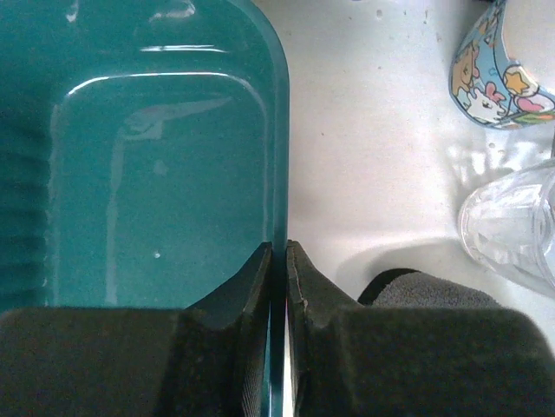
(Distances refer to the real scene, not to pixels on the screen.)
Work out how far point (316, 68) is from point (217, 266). About 13.8 cm apart.
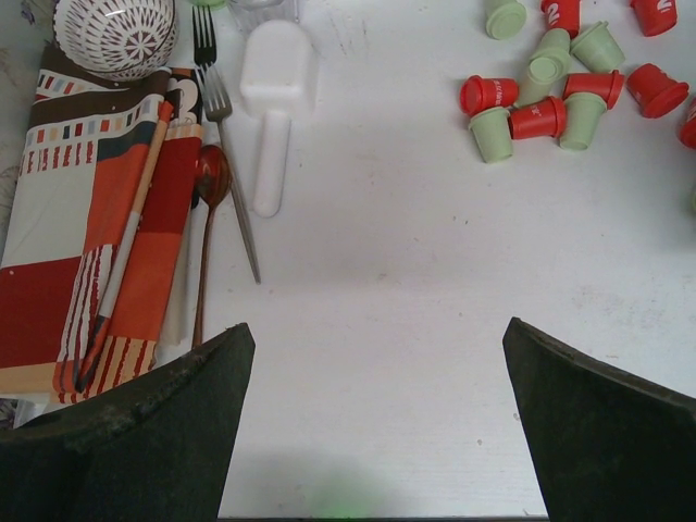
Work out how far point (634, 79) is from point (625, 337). About 23.4 cm apart.
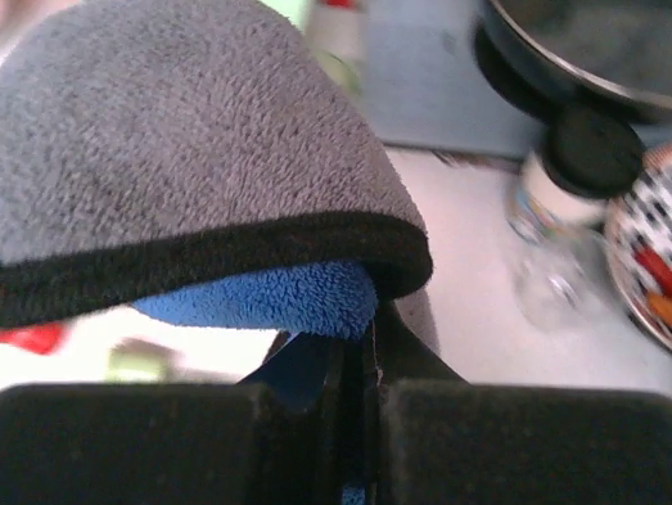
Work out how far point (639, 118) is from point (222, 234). About 45.5 cm apart.
